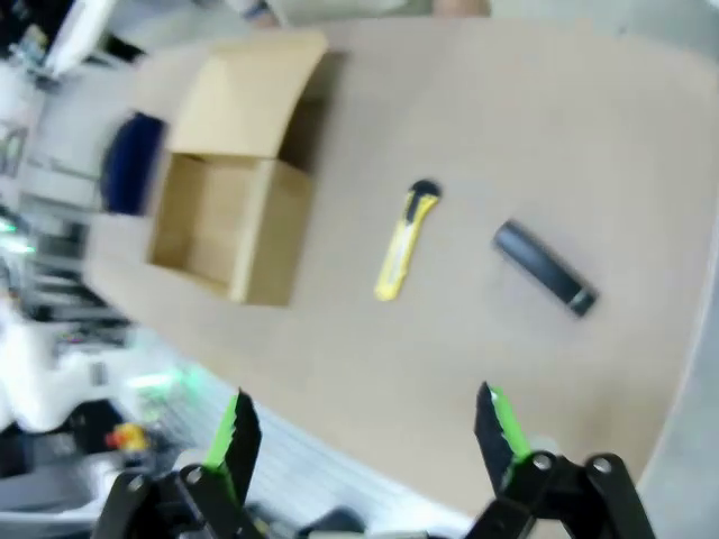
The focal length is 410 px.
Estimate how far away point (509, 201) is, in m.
0.415
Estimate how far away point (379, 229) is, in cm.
49.3
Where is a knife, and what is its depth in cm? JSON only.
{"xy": [404, 240], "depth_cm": 46.9}
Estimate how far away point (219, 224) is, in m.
0.640
